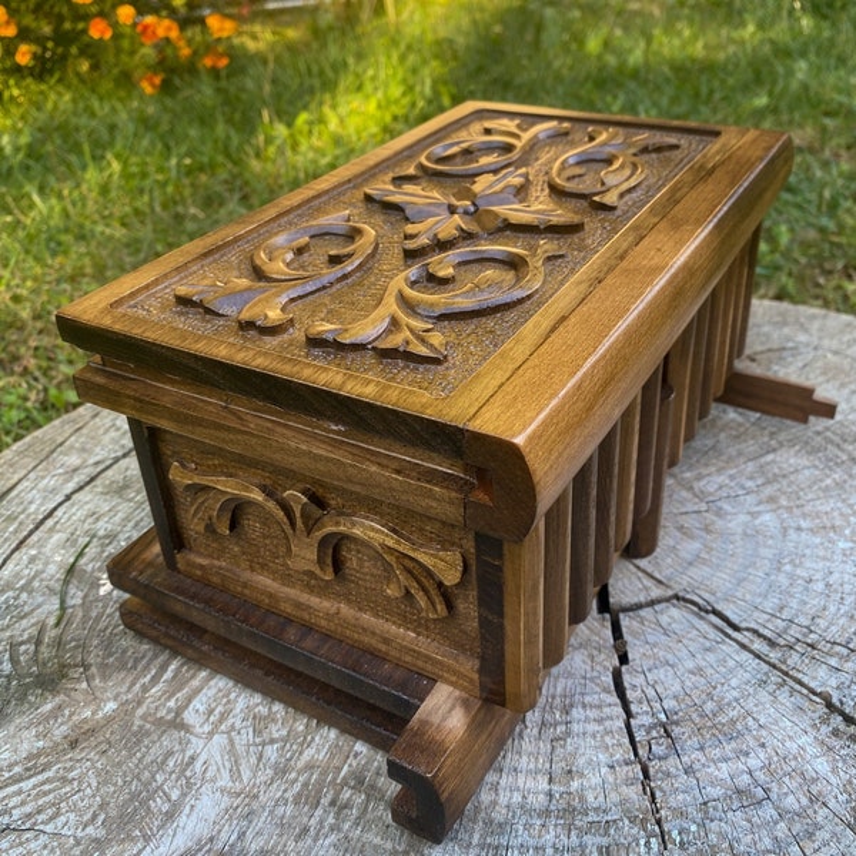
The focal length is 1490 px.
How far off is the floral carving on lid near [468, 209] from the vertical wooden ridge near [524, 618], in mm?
145 millimeters.

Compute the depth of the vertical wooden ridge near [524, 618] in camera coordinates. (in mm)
383 millimeters.

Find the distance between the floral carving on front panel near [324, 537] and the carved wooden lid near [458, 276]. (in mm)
85 millimeters.

